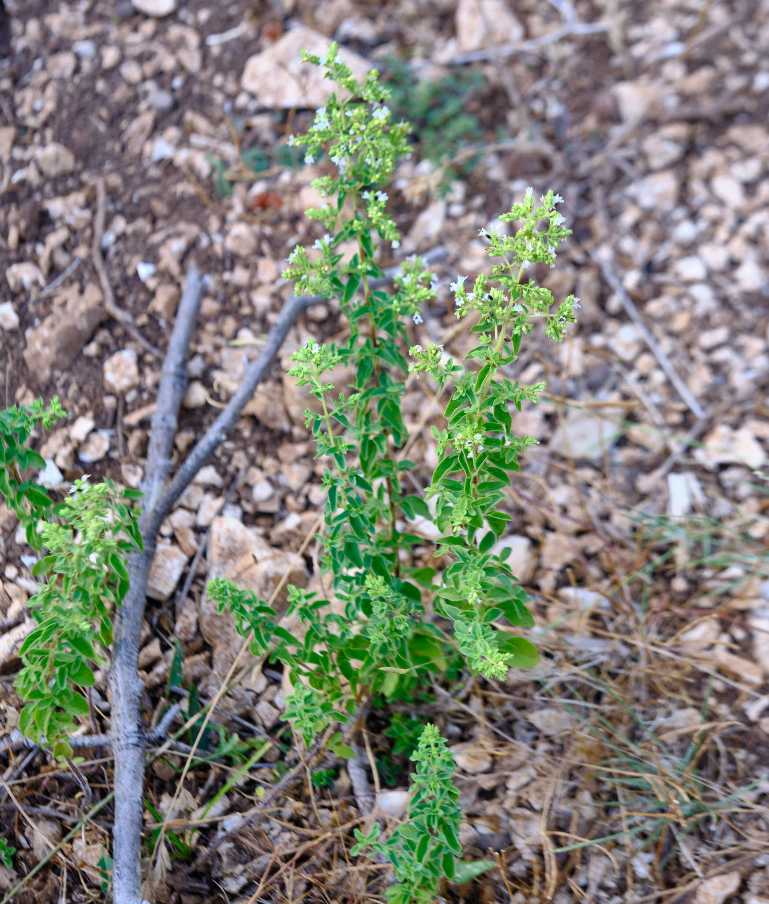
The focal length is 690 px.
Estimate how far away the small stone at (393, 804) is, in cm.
191.2
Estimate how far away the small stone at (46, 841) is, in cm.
181.8
